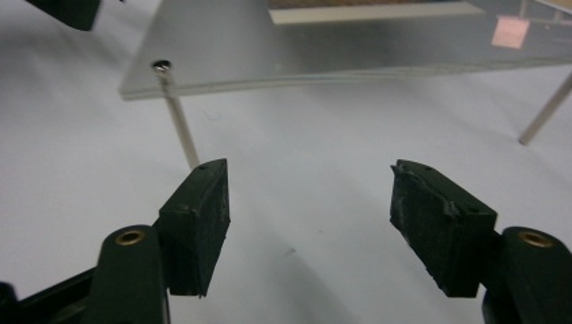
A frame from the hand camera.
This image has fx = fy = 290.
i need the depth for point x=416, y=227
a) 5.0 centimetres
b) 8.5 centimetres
b

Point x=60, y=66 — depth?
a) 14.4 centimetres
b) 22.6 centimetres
b

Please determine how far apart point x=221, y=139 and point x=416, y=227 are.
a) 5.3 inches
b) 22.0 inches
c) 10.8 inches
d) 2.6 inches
a

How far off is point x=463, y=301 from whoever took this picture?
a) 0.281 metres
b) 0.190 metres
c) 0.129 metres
c

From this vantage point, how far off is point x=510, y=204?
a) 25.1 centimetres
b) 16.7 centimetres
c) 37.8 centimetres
b

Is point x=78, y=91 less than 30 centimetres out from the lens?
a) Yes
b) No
a

